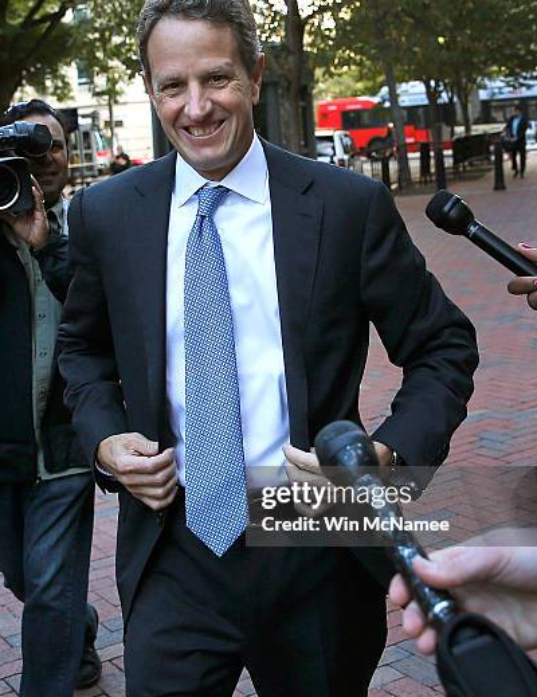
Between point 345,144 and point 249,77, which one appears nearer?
point 249,77

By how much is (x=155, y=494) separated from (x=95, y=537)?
3.54 m

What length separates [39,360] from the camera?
365cm

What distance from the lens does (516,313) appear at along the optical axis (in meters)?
10.7

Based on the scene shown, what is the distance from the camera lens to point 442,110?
45.6 metres

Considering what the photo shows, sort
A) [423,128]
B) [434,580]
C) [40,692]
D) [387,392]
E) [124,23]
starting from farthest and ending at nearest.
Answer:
[423,128] > [124,23] > [387,392] > [40,692] > [434,580]

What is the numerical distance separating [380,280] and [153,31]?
695mm

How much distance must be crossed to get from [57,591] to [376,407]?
171 inches

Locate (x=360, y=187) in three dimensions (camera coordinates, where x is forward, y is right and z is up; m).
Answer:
(2.52, 0.20, 0.34)

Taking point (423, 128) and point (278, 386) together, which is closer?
point (278, 386)

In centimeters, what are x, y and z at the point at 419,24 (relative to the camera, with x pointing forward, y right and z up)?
(2254, 288, 616)

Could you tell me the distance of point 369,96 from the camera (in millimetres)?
56795

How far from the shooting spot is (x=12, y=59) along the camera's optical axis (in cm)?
3238

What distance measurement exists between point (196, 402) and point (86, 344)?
46 cm

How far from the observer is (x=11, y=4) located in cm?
3392

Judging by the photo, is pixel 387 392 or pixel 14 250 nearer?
pixel 14 250

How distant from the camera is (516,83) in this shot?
1614 inches

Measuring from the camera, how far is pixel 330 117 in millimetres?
53009

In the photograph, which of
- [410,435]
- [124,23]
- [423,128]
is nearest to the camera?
[410,435]

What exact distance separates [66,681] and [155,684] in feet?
4.25

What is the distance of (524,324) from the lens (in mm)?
10134

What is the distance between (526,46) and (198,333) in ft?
106

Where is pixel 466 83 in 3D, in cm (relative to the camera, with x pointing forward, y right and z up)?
(3886, 651, 869)
